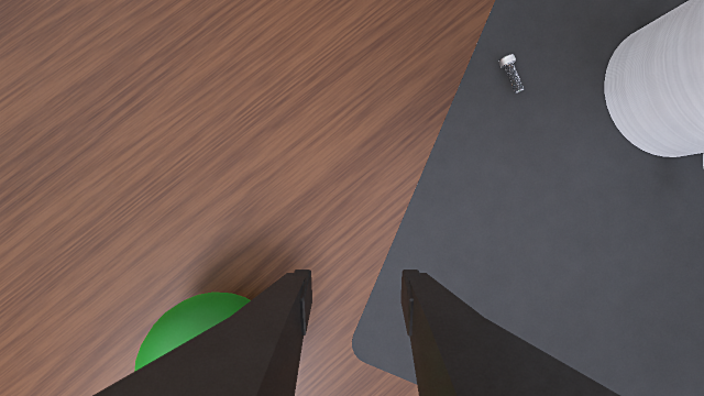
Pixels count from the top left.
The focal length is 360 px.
<question>How far apart are point (153, 163) and the bolt at (512, 72) in real space, point to point?
1. 348 mm 2. 224 mm</question>
<answer>2. 224 mm</answer>
<question>How far apart are point (377, 74) and point (460, 21) in real space, point to point?
1. 33 mm 2. 64 mm</question>
<answer>2. 64 mm</answer>
<question>How far apart are point (383, 331) and point (700, 310) in real space, point to point?
1. 47 mm 2. 98 mm 3. 22 mm 4. 206 mm</question>
<answer>4. 206 mm</answer>
<question>How far apart are point (8, 309) and point (219, 246) in real space, point to point?
1. 77 mm 2. 122 mm 3. 192 mm</question>
<answer>2. 122 mm</answer>
<question>How far is the bolt at (512, 72) from me, looking through this camera?
1. 448 mm 2. 222 mm</question>
<answer>2. 222 mm</answer>
<question>Where along the depth axis is point (377, 74), counting from the camera?
1. 224 mm 2. 490 mm 3. 2355 mm 4. 1075 mm</question>
<answer>1. 224 mm</answer>
